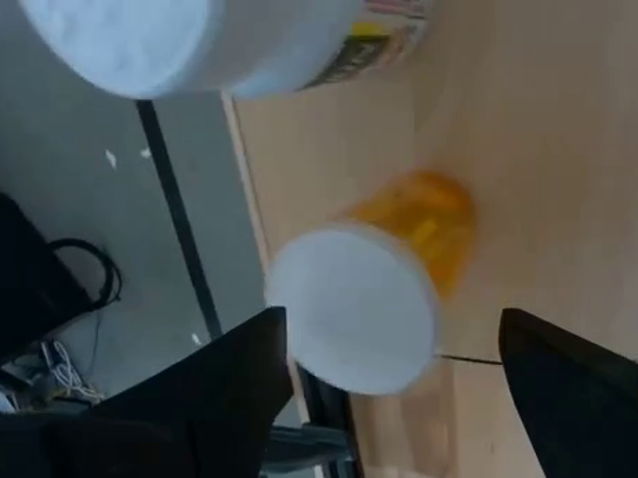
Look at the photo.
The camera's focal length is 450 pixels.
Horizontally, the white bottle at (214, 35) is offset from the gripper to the left.
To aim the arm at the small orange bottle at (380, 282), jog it 0.2 inches left and 0.6 inches up.
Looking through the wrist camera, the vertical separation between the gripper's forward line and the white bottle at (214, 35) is 2.5 inches up.
